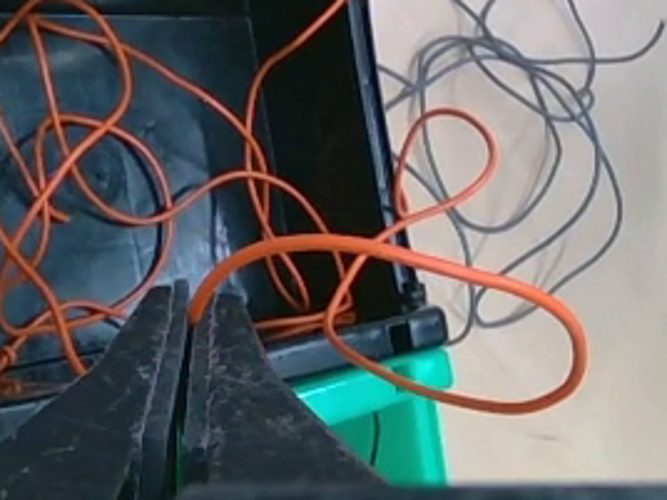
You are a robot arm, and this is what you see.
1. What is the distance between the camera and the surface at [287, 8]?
The camera is 29.6 cm from the surface at [287, 8].
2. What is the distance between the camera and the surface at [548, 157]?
The camera is 41.7 cm from the surface at [548, 157].
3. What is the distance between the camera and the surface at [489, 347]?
The camera is 38.2 cm from the surface at [489, 347].
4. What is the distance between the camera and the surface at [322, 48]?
The camera is 28.8 cm from the surface at [322, 48].
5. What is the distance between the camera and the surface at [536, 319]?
The camera is 40.1 cm from the surface at [536, 319].
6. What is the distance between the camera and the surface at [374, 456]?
The camera is 30.4 cm from the surface at [374, 456].
